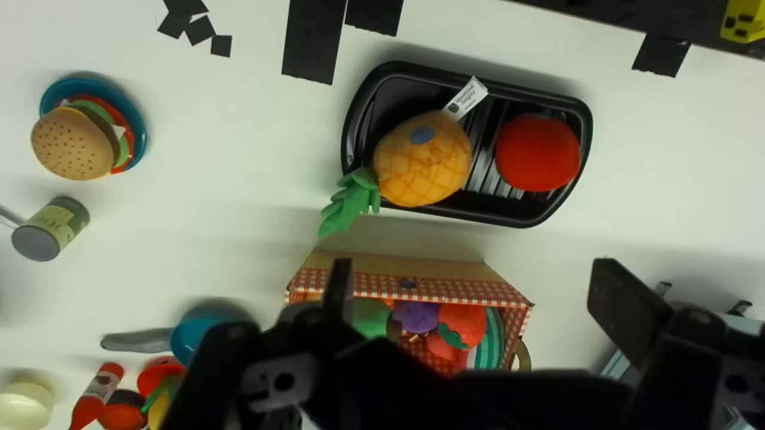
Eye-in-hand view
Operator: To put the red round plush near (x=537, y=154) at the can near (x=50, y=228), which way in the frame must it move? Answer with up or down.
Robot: down
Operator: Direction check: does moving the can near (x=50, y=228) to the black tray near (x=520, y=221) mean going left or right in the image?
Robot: right
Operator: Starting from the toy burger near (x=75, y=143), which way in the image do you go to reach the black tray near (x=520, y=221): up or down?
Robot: down
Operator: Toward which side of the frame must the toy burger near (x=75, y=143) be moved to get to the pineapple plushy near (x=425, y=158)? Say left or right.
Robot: right
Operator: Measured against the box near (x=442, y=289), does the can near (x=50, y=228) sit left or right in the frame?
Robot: left
